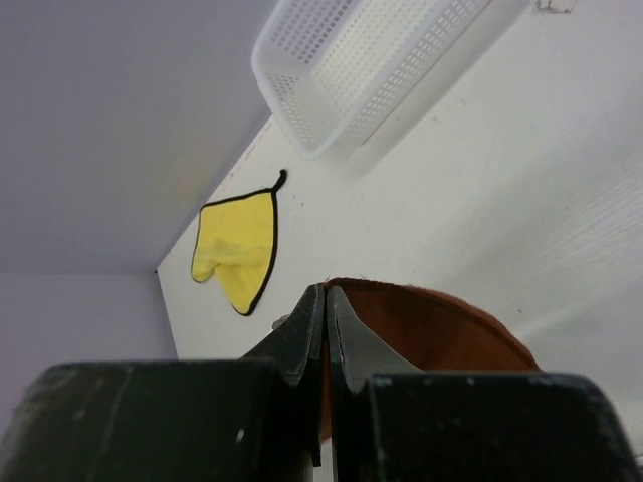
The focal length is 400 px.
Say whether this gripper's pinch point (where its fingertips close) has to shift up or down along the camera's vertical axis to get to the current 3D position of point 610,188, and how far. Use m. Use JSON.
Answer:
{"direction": "up", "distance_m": 0.077}

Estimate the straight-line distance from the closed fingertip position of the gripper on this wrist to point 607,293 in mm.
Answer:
369

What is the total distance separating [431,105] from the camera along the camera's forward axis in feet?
1.746

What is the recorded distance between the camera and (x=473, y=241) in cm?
48.6

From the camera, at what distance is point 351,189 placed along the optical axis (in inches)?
24.56

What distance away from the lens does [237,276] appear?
808 mm

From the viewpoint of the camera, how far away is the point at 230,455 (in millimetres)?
29

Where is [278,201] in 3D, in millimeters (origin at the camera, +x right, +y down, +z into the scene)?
(-95, -86, 741)

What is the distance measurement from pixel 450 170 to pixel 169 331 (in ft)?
2.821

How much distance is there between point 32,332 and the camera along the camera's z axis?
851 millimetres

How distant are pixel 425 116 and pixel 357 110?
11.0 centimetres

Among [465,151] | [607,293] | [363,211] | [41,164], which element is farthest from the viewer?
[41,164]

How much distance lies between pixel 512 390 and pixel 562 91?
0.492 meters

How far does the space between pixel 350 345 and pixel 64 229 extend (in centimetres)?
94.2

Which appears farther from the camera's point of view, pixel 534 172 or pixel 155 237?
pixel 155 237

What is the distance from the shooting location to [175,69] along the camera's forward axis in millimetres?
629

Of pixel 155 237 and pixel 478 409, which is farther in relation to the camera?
pixel 155 237

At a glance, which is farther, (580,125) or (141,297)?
(141,297)

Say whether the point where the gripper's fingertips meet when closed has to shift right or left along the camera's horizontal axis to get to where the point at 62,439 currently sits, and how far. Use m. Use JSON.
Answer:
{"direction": "left", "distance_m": 0.019}

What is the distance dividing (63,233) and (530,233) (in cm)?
89.8

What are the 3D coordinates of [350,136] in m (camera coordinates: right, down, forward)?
(0.028, -0.154, 0.546)

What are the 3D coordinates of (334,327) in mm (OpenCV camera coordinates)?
(1, 21, 102)

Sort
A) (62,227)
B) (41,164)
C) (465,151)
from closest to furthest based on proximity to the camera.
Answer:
(465,151)
(41,164)
(62,227)

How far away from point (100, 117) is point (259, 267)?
1.220 feet

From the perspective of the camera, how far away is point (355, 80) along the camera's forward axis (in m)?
0.621

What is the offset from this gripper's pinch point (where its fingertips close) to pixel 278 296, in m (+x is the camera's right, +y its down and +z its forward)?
(-0.093, 0.073, 0.583)

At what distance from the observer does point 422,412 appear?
0.031 m
